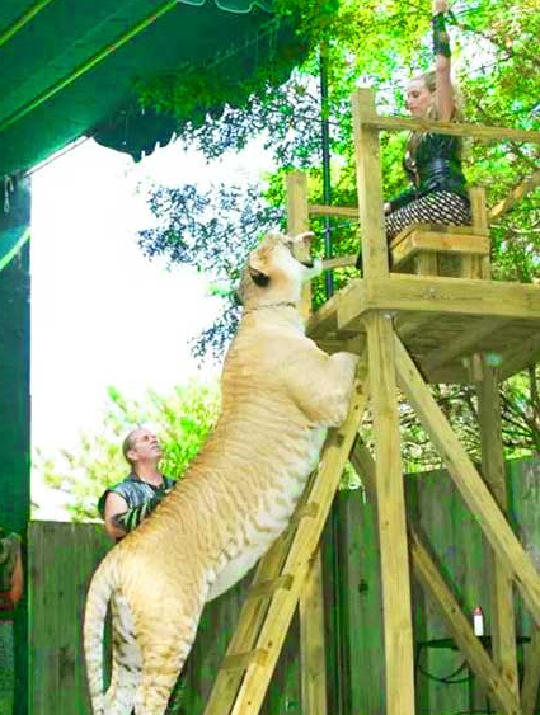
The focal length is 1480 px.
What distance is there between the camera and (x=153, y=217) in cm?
1337

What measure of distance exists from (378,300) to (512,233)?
16.0ft

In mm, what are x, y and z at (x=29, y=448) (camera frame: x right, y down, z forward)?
(-1737, 662, 10698)

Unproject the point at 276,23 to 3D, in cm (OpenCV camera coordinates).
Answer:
(5, -241, 1070)

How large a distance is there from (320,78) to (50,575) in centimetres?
465

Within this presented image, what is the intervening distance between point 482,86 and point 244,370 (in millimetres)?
4885

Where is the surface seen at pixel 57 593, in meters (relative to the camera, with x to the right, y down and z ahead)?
(-1.29, 1.44, 9.02)

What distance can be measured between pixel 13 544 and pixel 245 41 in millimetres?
4524

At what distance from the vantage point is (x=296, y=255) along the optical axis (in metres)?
6.50

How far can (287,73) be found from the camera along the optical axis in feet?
37.7

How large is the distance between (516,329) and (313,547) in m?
1.44

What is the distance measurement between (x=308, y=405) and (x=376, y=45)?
4.95 meters

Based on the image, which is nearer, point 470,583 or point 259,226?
point 470,583

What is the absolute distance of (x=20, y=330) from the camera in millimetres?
10765

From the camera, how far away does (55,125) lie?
10547mm

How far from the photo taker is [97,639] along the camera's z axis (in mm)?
5634

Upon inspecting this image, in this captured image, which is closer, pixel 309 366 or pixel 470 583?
pixel 309 366

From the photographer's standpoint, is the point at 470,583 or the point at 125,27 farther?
the point at 125,27

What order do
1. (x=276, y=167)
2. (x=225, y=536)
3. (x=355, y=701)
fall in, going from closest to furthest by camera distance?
(x=225, y=536)
(x=355, y=701)
(x=276, y=167)

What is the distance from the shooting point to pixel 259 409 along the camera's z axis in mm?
6100

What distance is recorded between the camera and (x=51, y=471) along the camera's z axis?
2533 cm

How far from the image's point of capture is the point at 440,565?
27.0 ft

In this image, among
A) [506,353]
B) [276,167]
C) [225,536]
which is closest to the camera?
[225,536]
